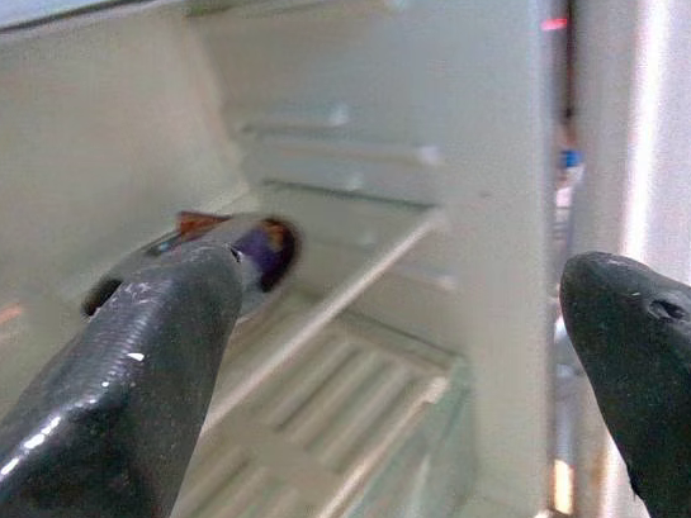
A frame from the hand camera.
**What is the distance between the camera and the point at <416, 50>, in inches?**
Roughly 14.2 in.

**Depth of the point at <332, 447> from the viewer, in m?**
Roughly 0.465 m.

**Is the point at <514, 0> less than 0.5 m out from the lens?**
Yes.

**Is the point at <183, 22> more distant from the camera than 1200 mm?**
No.

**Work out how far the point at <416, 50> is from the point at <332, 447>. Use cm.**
Roughly 34.0 cm.

